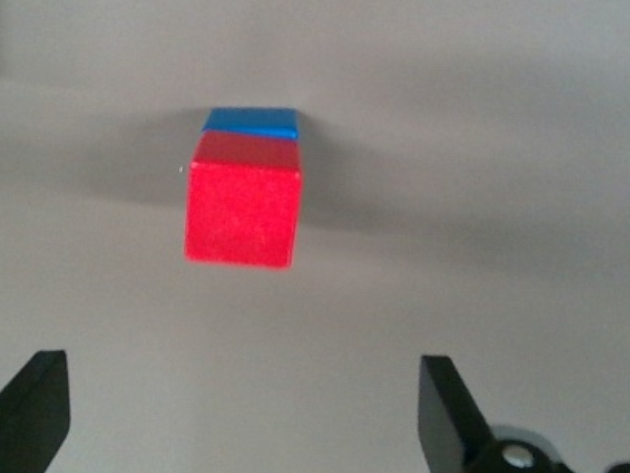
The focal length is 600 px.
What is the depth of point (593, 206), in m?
0.368
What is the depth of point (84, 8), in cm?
33.5
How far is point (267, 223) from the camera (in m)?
0.275
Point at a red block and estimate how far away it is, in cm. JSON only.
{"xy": [243, 201], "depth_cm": 27.2}
